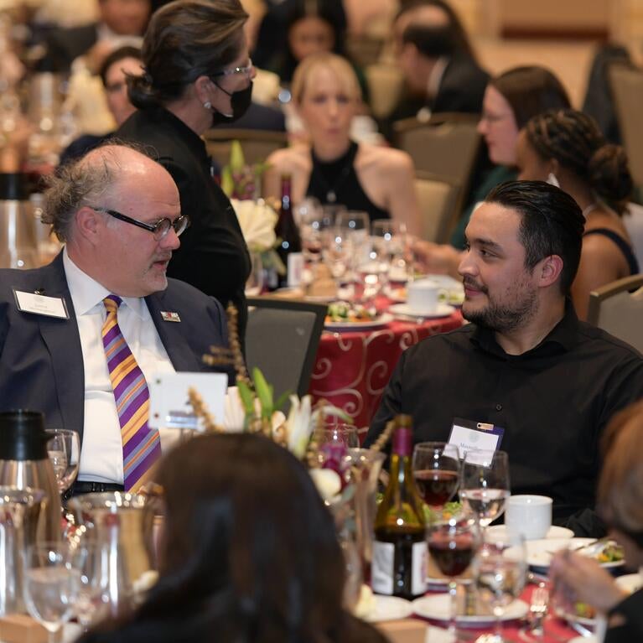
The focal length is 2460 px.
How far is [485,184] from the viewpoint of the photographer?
11.2 meters

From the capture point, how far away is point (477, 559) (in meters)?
3.61

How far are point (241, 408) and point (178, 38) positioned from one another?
3.08m

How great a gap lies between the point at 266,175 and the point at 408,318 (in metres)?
3.20

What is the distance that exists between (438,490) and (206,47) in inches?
113

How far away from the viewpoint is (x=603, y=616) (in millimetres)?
3488

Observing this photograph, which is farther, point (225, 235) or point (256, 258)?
point (256, 258)

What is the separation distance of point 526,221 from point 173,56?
1.67 m

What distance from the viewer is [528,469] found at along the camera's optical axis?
538 cm

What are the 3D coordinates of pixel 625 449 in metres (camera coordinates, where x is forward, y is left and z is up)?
(3.28, -0.41, -0.17)

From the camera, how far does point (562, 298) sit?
18.8 ft

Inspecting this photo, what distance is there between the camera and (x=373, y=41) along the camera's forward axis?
22427 mm

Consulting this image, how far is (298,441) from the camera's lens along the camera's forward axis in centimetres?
382

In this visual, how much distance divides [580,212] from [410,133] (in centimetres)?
923

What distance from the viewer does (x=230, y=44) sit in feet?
23.2

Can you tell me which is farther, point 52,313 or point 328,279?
point 328,279

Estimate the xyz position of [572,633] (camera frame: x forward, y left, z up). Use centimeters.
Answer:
(377, -39, -48)

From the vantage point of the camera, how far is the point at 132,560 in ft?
12.0

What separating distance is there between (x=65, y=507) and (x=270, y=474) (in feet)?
7.03

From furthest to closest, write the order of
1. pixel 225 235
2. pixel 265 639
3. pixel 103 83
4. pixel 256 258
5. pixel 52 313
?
pixel 103 83, pixel 256 258, pixel 225 235, pixel 52 313, pixel 265 639

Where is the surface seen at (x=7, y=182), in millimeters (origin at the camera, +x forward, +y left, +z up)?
(8771, 1116, 495)

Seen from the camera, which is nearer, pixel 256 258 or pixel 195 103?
pixel 195 103

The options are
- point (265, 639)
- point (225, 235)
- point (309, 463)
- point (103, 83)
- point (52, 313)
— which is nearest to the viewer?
point (265, 639)
